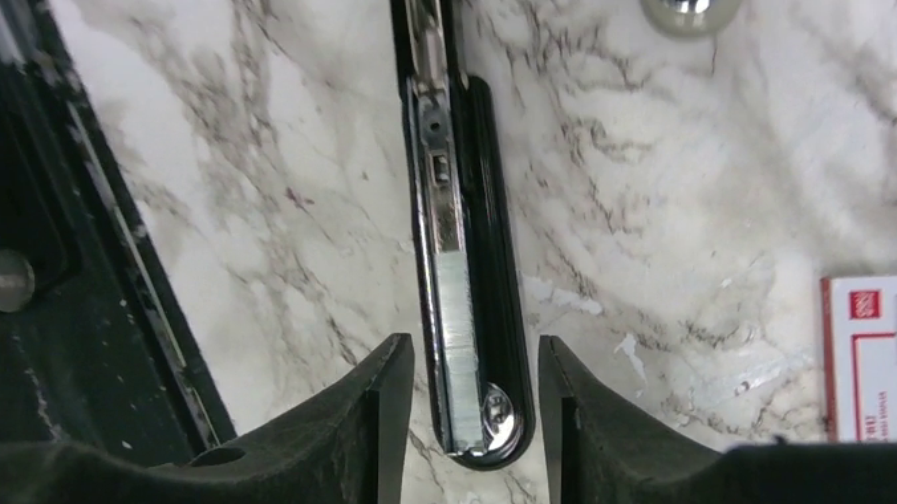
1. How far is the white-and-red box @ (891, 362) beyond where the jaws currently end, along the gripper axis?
~2.2 centimeters
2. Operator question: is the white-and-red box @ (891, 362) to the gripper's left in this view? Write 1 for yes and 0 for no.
0
